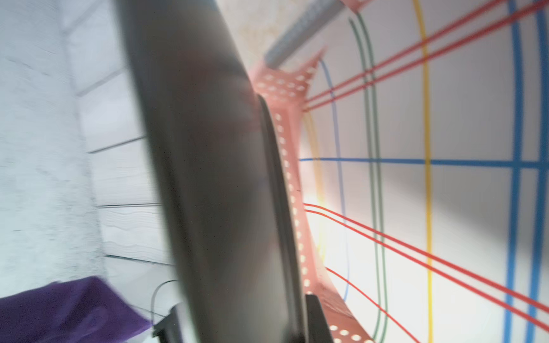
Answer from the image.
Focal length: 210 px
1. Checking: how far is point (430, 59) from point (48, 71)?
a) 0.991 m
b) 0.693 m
b) 0.693 m
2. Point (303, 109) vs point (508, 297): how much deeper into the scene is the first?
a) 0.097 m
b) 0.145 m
b) 0.145 m
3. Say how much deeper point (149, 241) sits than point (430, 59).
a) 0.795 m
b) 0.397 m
b) 0.397 m
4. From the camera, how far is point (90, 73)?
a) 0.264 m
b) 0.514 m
b) 0.514 m
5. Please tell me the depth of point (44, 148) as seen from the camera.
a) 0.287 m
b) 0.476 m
b) 0.476 m
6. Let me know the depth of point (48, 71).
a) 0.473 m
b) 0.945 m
a) 0.473 m
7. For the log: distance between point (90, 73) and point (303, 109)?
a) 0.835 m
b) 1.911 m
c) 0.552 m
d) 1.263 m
c) 0.552 m
